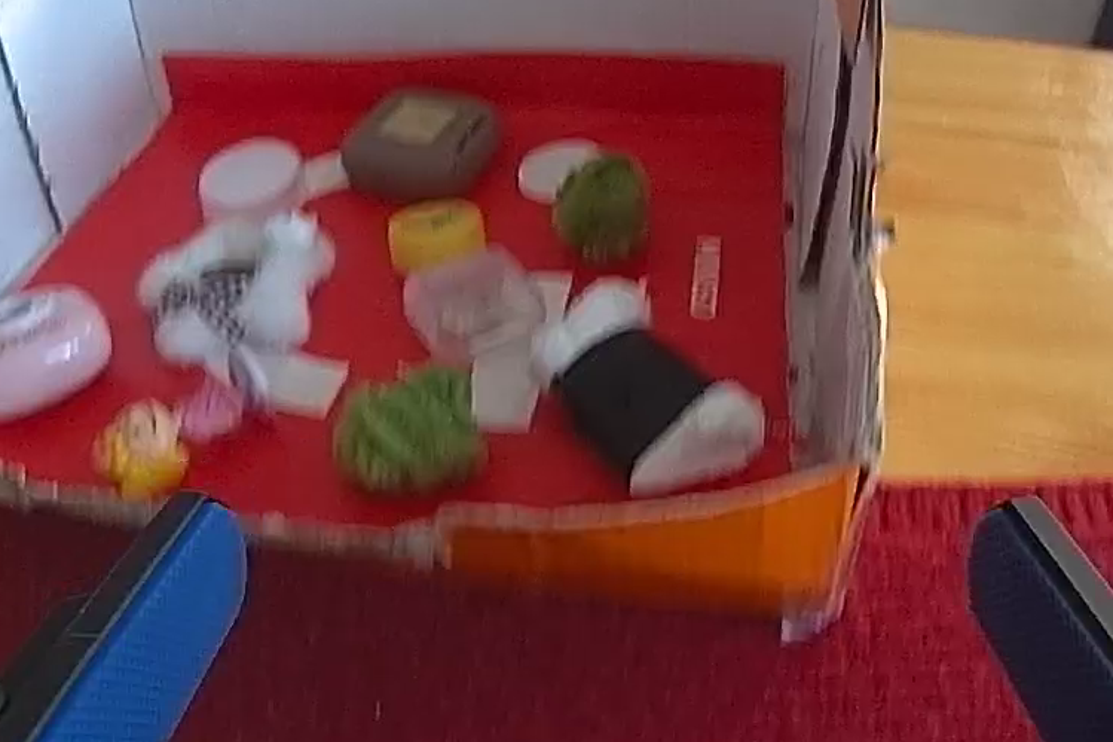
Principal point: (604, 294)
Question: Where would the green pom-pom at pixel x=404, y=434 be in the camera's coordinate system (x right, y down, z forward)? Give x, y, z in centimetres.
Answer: (-4.2, 3.9, 19.1)

